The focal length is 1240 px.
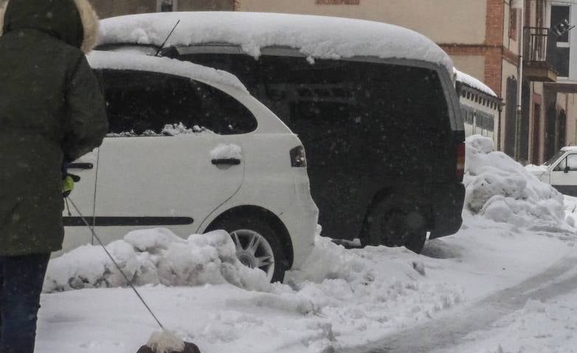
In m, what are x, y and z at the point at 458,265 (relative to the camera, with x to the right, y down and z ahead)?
(1.73, 0.90, 12.58)

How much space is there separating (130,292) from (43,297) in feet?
1.82

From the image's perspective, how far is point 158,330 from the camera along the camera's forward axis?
6.07 meters

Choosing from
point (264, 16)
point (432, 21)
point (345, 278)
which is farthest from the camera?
point (432, 21)

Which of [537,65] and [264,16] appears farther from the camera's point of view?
[537,65]

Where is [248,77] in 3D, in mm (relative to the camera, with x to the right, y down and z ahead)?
(-382, -936, 11822)

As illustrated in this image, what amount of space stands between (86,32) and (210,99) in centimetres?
355

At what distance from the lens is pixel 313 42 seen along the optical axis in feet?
39.2

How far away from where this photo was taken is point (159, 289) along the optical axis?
7.79m

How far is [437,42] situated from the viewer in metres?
36.3

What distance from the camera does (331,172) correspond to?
38.5ft

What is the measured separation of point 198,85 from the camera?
346 inches

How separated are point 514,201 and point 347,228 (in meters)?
7.07

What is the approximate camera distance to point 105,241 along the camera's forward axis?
8238 millimetres

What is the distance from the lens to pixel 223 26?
12060 millimetres

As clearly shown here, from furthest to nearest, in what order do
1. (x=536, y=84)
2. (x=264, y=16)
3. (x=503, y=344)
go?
1. (x=536, y=84)
2. (x=264, y=16)
3. (x=503, y=344)

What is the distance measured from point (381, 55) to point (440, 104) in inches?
29.7

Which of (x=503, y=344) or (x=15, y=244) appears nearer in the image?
(x=15, y=244)

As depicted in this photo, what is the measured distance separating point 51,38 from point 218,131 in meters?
3.80

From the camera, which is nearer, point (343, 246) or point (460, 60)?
point (343, 246)

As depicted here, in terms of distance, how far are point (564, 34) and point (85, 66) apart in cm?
4139

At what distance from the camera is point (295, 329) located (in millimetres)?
7635

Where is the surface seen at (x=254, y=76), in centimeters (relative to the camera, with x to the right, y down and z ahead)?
(-32, -95, 1184)
